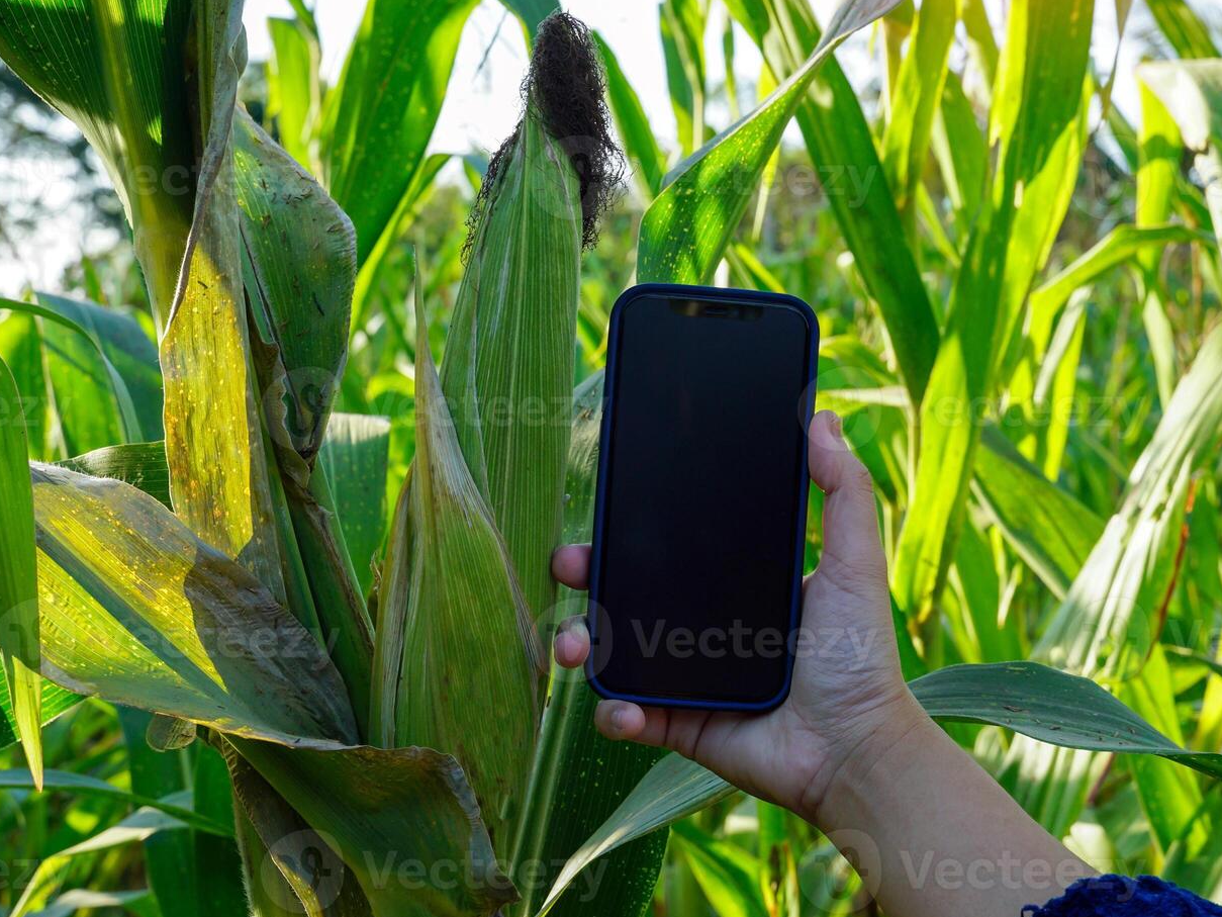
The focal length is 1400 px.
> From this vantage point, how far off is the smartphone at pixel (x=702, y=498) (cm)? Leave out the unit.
50.6
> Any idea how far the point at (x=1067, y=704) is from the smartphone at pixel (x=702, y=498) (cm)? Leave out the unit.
14.3
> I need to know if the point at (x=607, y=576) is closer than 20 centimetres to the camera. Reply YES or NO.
NO
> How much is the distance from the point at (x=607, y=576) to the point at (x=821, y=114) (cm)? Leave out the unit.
23.8
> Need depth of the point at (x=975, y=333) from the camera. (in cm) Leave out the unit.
60.8
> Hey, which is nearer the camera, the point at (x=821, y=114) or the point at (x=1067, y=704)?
point at (x=1067, y=704)
